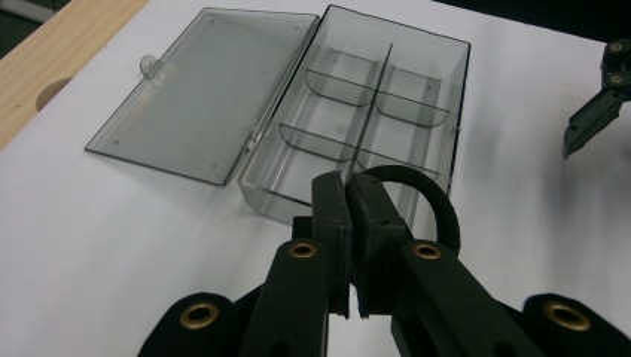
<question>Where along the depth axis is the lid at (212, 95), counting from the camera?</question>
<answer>27.4 cm</answer>
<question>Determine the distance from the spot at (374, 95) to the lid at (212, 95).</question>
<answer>13.6 cm</answer>
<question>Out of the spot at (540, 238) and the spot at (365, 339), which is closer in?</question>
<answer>The spot at (365, 339)</answer>
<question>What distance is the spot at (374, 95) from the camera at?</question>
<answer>25.7 cm</answer>
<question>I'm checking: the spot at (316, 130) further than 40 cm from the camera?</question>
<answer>No</answer>
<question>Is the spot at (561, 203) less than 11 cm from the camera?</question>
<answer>No</answer>
